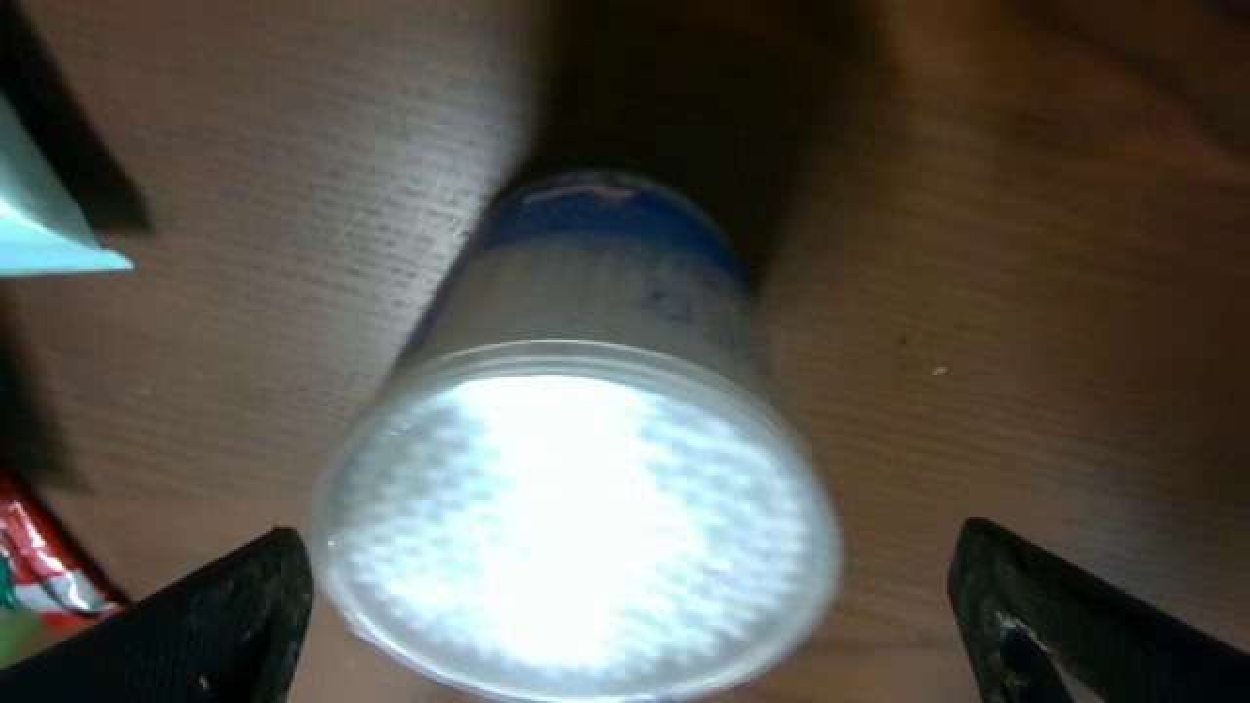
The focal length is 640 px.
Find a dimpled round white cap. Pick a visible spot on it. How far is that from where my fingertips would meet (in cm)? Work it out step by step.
Where the fingertips would meet: pixel (618, 581), depth ≈ 9.5 cm
Dimpled round white cap: pixel (575, 547), depth ≈ 9.3 cm
Ahead = object depth - fingertip depth = 9.3 - 9.5 = -0.2 cm
Right of the fingertips ≈ -0.6 cm
Down from the fingertips ≈ -0.6 cm
Straight-line distance = sqrt(ahead^2 + right^2 + down^2) = sqrt((-0.2)^2 + (-0.6)^2 + (-0.6)^2) = 0.9 cm
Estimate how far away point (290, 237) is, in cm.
15.7
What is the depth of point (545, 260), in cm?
10.7
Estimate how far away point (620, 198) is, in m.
0.131
